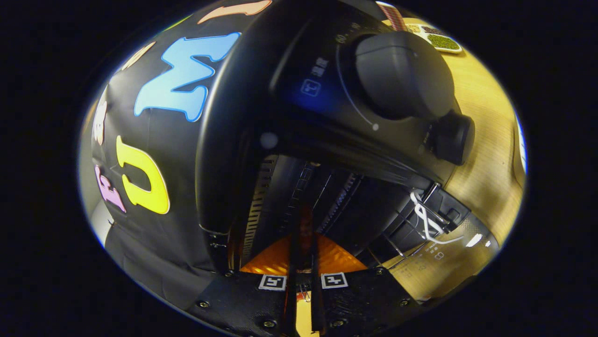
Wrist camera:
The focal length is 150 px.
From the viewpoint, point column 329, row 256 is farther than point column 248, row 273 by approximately 2.7 cm.
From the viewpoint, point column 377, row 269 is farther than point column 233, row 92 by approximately 3.1 cm.
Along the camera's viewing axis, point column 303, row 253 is 9.0 cm out.
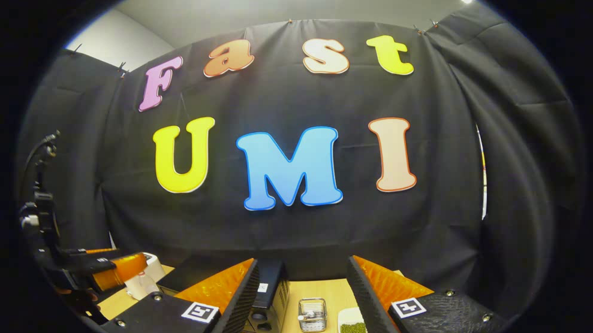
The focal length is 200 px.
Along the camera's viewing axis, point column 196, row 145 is 62.5 cm out.
